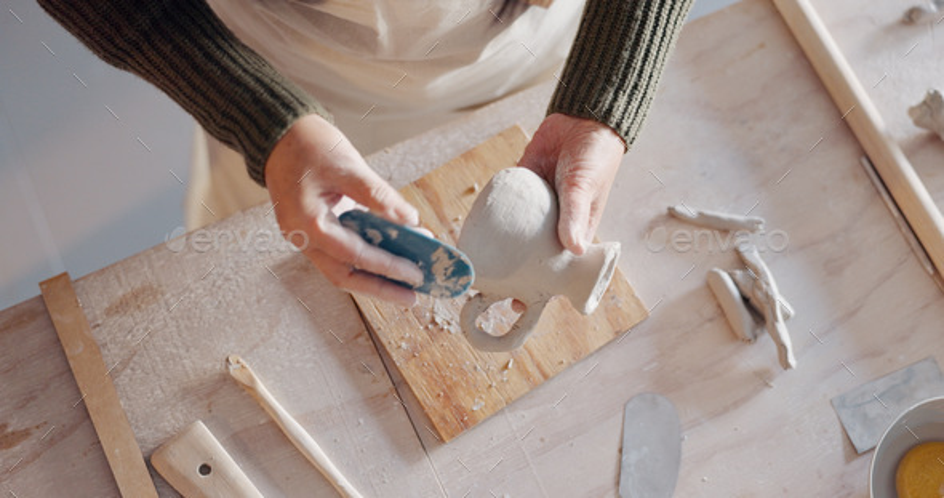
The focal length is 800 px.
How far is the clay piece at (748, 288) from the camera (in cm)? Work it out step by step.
Edge pixels: (730, 271), (788, 320)
True size ≈ 9.0 cm
Size in pixels = √((788 - 730)² + (320 - 271)²) = 76 px
Distance = focal length · true size / size in pixels = 800 · 9.0 / 76 = 94.7 cm
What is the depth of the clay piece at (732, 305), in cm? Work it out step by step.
Edge pixels: (708, 271), (757, 338)
True size ≈ 9.8 cm
Size in pixels = √((757 - 708)² + (338 - 271)²) = 83 px
Distance = focal length · true size / size in pixels = 800 · 9.8 / 83 = 94.5 cm
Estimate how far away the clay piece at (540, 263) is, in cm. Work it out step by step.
Edge pixels: (514, 166), (514, 350)
True size ≈ 17.8 cm
Size in pixels = 350 - 166 = 184 px
Distance = focal length · true size / size in pixels = 800 · 17.8 / 184 = 77.4 cm
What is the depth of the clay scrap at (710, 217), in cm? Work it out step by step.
Edge pixels: (667, 212), (763, 227)
True size ≈ 11.9 cm
Size in pixels = √((763 - 667)² + (227 - 212)²) = 97 px
Distance = focal length · true size / size in pixels = 800 · 11.9 / 97 = 98.1 cm
